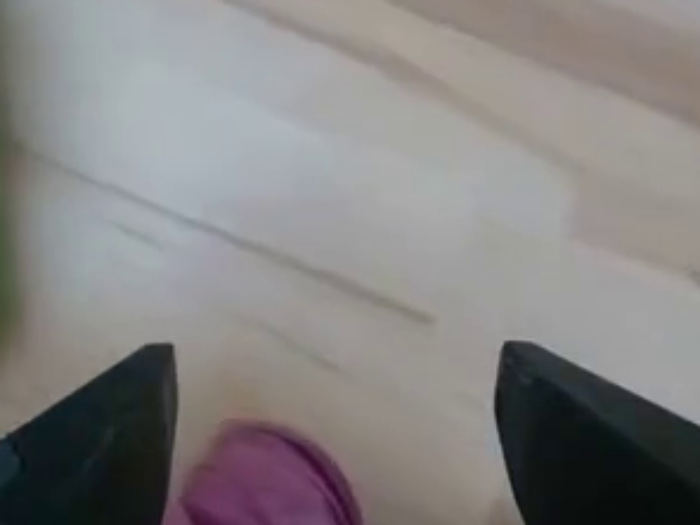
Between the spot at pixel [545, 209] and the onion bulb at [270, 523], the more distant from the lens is the spot at pixel [545, 209].
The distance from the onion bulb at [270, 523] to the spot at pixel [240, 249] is 3 in.
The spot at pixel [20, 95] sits 8 in from the camera.
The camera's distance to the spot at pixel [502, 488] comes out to 8 in.
